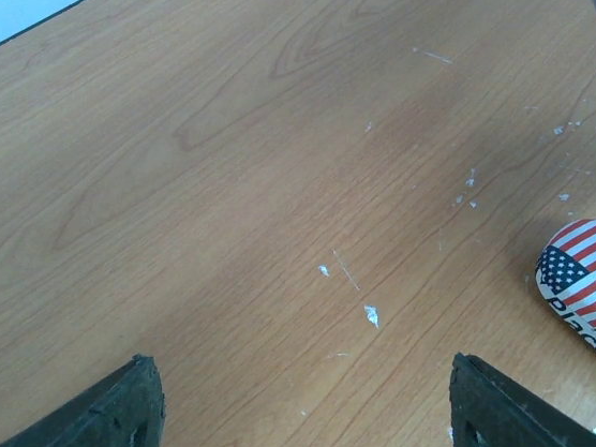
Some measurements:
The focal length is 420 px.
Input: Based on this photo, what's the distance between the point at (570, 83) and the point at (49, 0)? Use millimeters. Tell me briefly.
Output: Roughly 458 mm in a straight line.
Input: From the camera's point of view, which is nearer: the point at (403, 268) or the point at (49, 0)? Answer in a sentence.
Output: I'd say the point at (403, 268).
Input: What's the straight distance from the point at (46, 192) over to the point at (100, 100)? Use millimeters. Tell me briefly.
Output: approx 86 mm
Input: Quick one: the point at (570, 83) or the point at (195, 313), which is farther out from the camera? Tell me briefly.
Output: Probably the point at (570, 83).
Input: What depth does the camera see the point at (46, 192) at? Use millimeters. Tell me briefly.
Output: Close to 286 mm.
